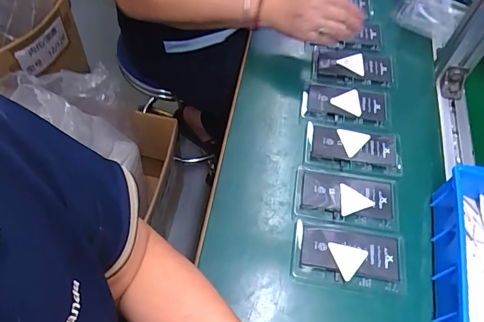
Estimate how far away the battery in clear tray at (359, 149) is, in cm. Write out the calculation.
Endpoints: (307, 145), (401, 160)
Actual span: about 12.9 cm
Span in pixels = sqrt((401 - 307)^2 + (160 - 145)^2) = 95 px
Focal length: about 400 px
Distance from the camera = focal length * actual span / span in pixels = 400 * 12.9 / 95 = 54.3 cm
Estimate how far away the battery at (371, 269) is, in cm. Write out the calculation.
Endpoints: (293, 249), (400, 268)
Actual span: about 12.7 cm
Span in pixels = sqrt((400 - 293)^2 + (268 - 249)^2) = 109 px
Distance from the camera = focal length * actual span / span in pixels = 400 * 12.7 / 109 = 46.6 cm
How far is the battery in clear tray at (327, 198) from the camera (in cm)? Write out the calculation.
Endpoints: (293, 195), (395, 211)
Actual span: about 12.9 cm
Span in pixels = sqrt((395 - 293)^2 + (211 - 195)^2) = 103 px
Distance from the camera = focal length * actual span / span in pixels = 400 * 12.9 / 103 = 50.1 cm
